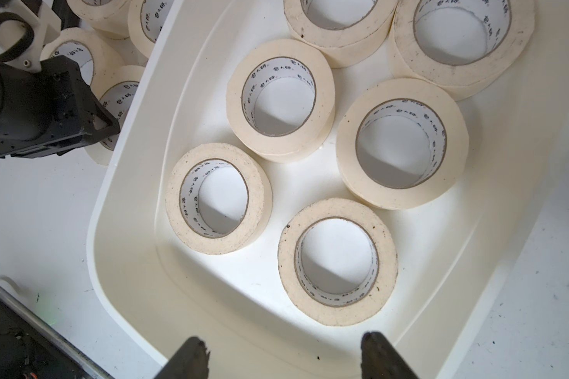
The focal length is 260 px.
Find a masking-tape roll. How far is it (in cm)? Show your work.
Pixel: (213, 156)
Edge pixels: (193, 149), (242, 247)
Apparent span = √((242 − 193)² + (247 − 149)²) = 110 px
Real span ≈ 11.4 cm
Distance = focal length × real span ÷ apparent span = 260 × 11.4 ÷ 110 = 26.9 cm
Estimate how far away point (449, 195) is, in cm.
26.6
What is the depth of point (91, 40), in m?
0.33
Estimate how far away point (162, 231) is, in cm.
32.4
